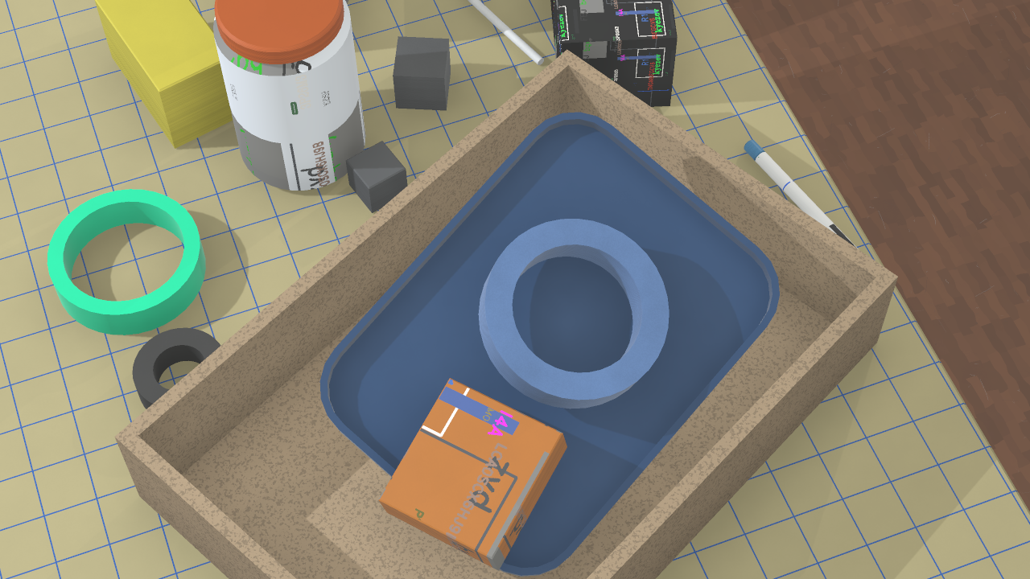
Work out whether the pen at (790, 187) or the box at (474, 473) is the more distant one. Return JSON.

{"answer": "pen"}

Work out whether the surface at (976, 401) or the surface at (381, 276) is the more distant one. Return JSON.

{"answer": "surface at (976, 401)"}

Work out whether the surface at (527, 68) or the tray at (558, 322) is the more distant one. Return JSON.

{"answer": "surface at (527, 68)"}

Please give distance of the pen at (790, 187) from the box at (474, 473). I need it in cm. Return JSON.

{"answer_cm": 31.5}

